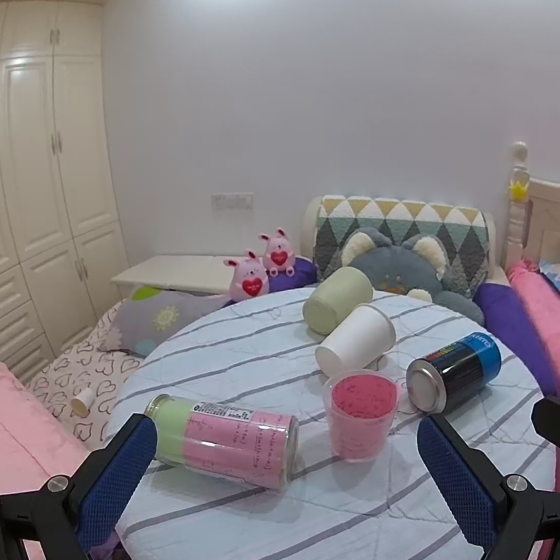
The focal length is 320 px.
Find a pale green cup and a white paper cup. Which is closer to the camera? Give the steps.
Pale green cup: pixel (337, 299), depth ≈ 45.1 cm
White paper cup: pixel (356, 344), depth ≈ 36.2 cm
Comparison: 36.2 < 45.1
Closer to the camera: white paper cup
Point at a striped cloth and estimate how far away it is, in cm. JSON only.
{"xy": [272, 542], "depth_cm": 20.6}
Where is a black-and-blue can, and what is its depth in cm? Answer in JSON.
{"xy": [454, 371], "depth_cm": 28.8}
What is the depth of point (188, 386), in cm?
38.6
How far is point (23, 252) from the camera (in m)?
1.264
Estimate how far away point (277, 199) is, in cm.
139.1
